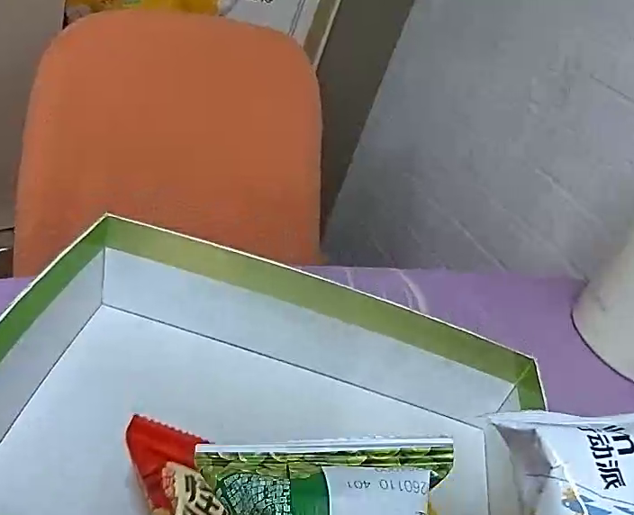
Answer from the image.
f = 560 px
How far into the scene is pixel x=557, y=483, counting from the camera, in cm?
roughly 14.5 cm

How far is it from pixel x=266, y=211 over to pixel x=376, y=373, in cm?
roughly 36.8 cm

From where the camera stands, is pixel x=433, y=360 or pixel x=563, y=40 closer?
pixel x=433, y=360

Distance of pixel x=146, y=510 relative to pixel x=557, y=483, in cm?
roughly 18.1 cm

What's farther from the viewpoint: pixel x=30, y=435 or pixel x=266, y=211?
pixel x=266, y=211

